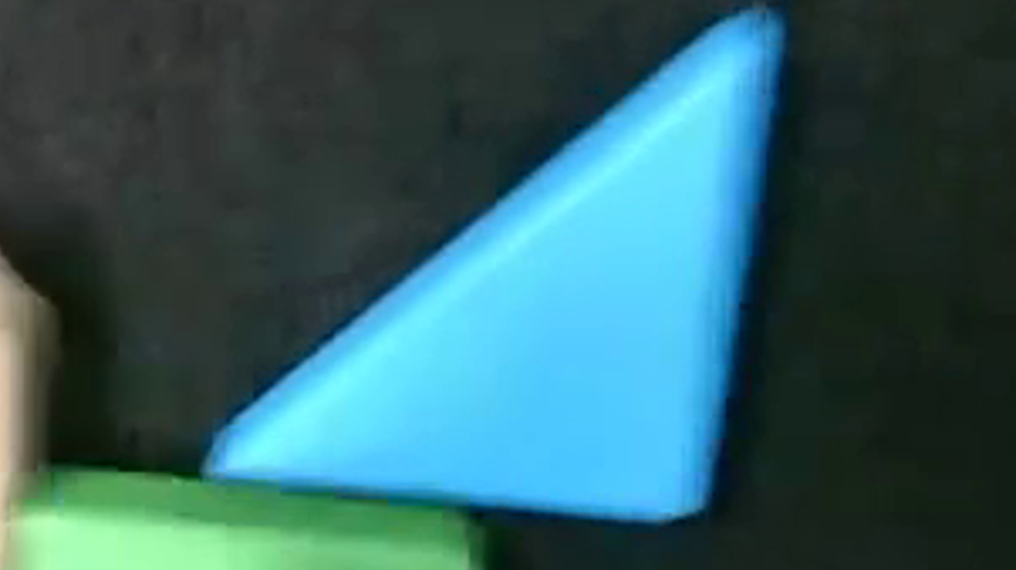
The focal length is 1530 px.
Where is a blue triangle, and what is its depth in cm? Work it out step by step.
Location: (545, 372)
Edges: (476, 224), (703, 501)
Span in pixels = √((703 − 476)² + (501 − 224)²) = 358 px
Actual span ≈ 2.6 cm
Distance from the camera = focal length × actual span / span in pixels = 1530 × 2.6 / 358 = 11.1 cm
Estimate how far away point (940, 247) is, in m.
0.10
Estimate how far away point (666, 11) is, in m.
0.10
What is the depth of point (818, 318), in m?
0.11
